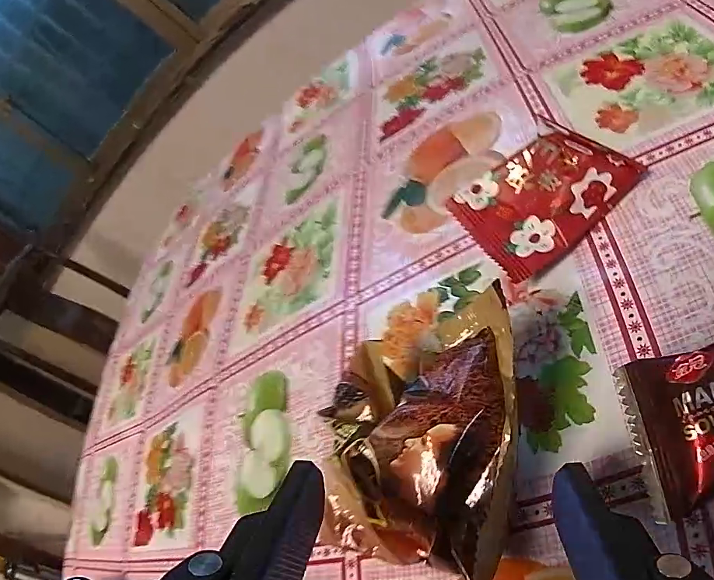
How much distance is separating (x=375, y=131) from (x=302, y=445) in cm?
23.3

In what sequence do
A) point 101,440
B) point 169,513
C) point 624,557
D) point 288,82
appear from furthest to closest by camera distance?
point 288,82, point 101,440, point 169,513, point 624,557

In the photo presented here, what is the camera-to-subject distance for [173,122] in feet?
4.192

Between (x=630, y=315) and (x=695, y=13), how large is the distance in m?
0.203

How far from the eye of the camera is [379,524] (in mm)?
116

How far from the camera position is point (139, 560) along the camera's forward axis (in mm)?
277

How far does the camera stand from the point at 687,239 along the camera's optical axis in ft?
0.447

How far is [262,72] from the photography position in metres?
1.162

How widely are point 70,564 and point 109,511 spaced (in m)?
0.111

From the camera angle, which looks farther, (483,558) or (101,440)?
(101,440)

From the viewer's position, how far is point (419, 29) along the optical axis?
40.2 centimetres

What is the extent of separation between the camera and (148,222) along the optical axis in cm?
154.4

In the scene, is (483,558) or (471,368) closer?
(483,558)

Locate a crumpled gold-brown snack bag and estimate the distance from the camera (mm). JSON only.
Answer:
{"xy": [435, 422], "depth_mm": 120}

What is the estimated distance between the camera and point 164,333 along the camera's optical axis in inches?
17.08

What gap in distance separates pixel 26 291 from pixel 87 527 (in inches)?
47.13

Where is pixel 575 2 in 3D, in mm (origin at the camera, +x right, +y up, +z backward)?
(143, 212, -272)

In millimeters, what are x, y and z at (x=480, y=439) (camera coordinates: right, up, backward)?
(31, -38, -115)
